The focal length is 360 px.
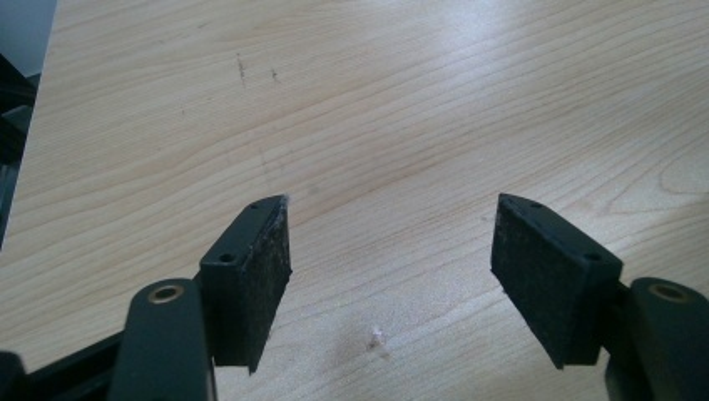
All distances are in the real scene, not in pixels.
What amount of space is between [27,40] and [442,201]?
5.125ft

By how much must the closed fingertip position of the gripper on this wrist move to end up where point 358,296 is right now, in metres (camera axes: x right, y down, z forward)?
(-0.008, 0.034, 0.041)

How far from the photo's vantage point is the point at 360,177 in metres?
0.188

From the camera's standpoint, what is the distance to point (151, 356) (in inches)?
2.08

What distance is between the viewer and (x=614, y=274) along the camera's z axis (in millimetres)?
66

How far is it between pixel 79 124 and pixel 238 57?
0.381ft

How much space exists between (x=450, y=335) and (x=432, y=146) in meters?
0.096

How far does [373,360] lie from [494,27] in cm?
21.8

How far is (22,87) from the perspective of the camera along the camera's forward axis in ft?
3.520

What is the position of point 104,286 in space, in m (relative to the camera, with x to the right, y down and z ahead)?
(-0.121, 0.042, 0.174)

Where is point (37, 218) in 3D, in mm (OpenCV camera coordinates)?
(-179, 10, 203)

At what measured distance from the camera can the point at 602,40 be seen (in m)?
0.217

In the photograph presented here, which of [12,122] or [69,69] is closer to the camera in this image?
[69,69]

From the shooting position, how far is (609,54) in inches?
8.27

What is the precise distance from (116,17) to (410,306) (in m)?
0.353

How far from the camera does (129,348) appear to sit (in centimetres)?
5.5

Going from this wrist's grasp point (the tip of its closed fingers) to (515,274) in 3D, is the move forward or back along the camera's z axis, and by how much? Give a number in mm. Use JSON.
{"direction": "back", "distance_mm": 22}

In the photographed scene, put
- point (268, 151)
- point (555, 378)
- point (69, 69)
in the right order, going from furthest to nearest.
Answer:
point (69, 69)
point (268, 151)
point (555, 378)

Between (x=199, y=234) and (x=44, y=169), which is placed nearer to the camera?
(x=199, y=234)

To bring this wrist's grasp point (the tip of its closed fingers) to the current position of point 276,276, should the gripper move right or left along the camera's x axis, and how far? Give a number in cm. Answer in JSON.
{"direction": "left", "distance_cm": 3.0}

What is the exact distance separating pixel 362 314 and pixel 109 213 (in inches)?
5.97

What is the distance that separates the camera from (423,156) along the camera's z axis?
18.9 centimetres

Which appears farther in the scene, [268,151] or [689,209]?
[268,151]

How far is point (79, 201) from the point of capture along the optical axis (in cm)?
20.6

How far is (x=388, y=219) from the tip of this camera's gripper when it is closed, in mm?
59

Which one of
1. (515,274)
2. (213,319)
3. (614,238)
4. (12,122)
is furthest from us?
(12,122)

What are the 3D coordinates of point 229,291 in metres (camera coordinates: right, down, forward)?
(-0.024, 0.018, 0.070)
